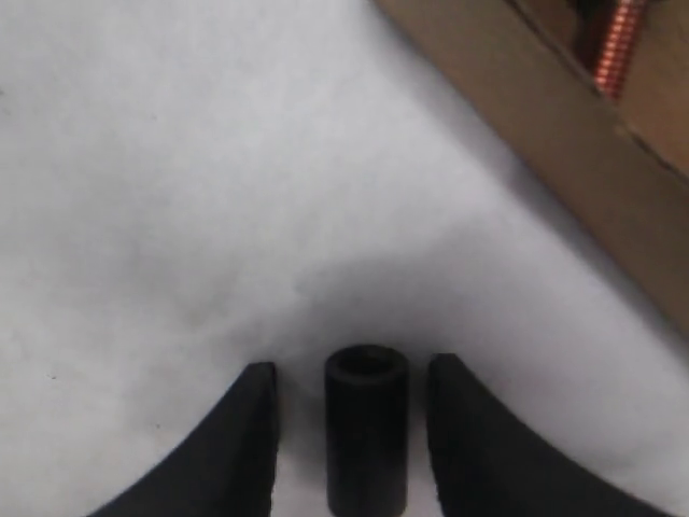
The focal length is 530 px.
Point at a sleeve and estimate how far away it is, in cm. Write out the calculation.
Position in the image: (367, 442)
Opposite edges: (326, 430), (407, 430)
Size in the image = 407 - 326 = 81 px
Physical size ≈ 1.6 cm
Depth = focal length · physical size / size in the image = 530 · 1.6 / 81 = 10.5 cm
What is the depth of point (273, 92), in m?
0.110
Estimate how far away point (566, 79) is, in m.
0.072
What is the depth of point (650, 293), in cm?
11.7
